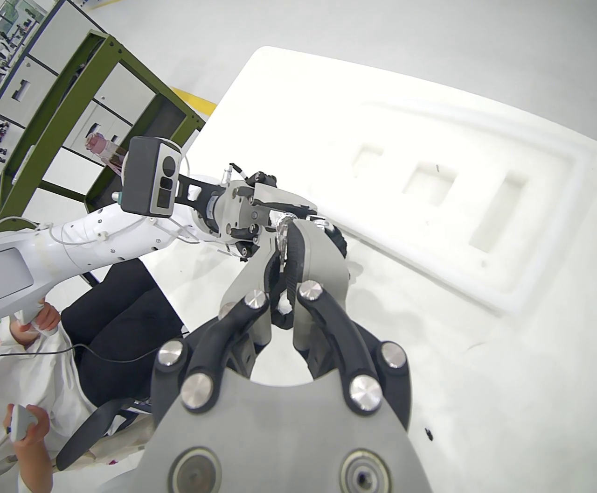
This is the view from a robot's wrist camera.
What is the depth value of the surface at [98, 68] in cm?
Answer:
59.3 cm
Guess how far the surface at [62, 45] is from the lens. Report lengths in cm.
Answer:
108.8 cm
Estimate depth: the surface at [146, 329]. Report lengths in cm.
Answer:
55.5 cm
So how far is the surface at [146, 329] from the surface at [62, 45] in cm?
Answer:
165.9 cm
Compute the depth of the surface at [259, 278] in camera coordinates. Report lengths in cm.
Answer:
9.9 cm
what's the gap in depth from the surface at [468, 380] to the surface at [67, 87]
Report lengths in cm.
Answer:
54.6 cm
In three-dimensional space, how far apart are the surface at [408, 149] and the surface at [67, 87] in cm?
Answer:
120.8 cm
